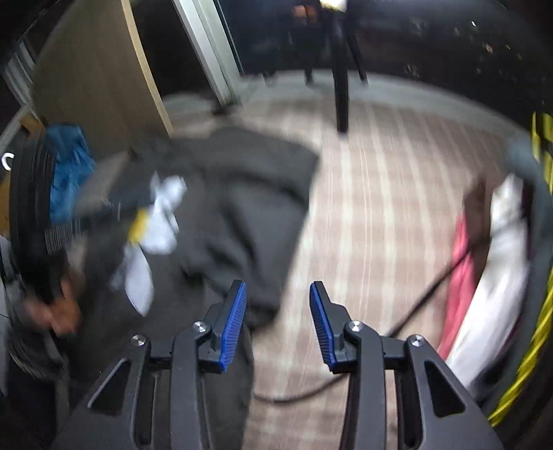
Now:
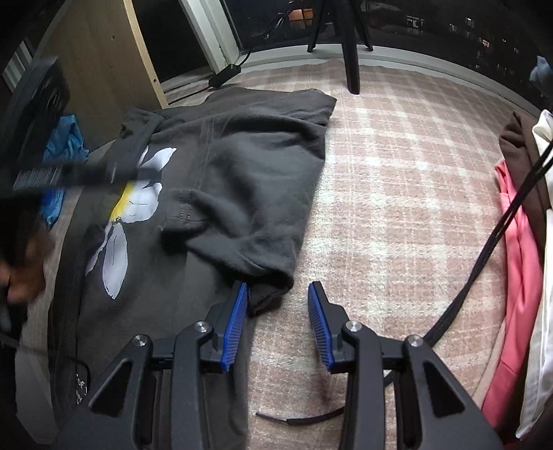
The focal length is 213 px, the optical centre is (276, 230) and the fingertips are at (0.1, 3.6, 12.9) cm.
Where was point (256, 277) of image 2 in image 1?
[252, 305]
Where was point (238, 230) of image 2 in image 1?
[238, 265]
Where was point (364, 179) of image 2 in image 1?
[338, 226]
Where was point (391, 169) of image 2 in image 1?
[361, 217]
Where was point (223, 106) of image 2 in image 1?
[225, 146]
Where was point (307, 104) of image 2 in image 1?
[294, 162]
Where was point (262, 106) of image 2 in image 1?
[259, 156]
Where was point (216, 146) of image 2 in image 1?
[219, 190]
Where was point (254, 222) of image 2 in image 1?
[251, 260]
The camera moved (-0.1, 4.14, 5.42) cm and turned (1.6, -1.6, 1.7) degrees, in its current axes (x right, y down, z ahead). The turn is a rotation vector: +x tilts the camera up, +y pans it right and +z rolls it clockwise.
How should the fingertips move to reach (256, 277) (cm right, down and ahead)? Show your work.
Same point in image 1: (252, 305)
Lens distortion: too large to triangulate
Depth ≈ 12.2 cm
Right of the camera = (x - centre x) × depth / focal length = (256 - 276) × 12.2 / 213 = -1.1 cm
Down from the camera = (y - centre y) × depth / focal length = (277 - 230) × 12.2 / 213 = 2.7 cm
Offset = (right, down, depth) - fingertips = (-1.1, 2.7, 12.2) - (0.1, 3.6, 12.9) = (-1.2, -0.9, -0.7) cm
Between the fingers? maybe
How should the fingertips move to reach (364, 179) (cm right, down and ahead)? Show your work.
Same point in image 1: (338, 226)
Lens distortion: too large to triangulate
Depth ≈ 15.5 cm
Right of the camera ≈ 6.9 cm
Down from the camera ≈ -4.0 cm
Offset = (right, down, depth) - fingertips = (6.9, -4.0, 15.5) - (0.1, 3.6, 12.9) = (6.8, -7.6, 2.6) cm
Between the fingers? no
